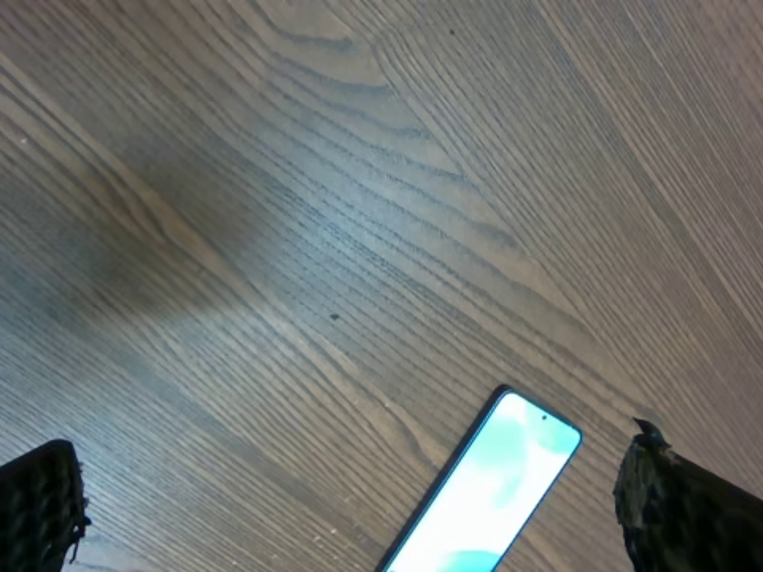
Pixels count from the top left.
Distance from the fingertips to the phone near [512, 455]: 10.9 inches.
